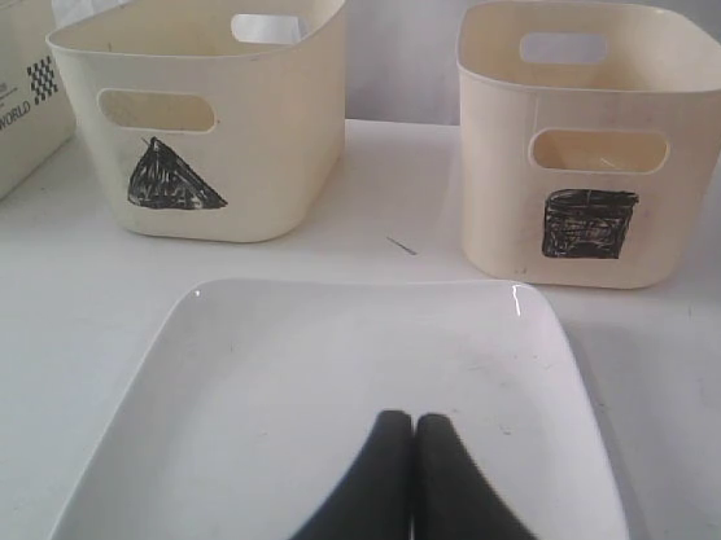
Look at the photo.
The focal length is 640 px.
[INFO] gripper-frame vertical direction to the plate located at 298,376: Down.
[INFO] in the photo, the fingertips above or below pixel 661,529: Above.
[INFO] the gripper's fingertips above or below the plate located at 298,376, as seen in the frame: Below.
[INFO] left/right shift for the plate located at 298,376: 6.7 cm left.
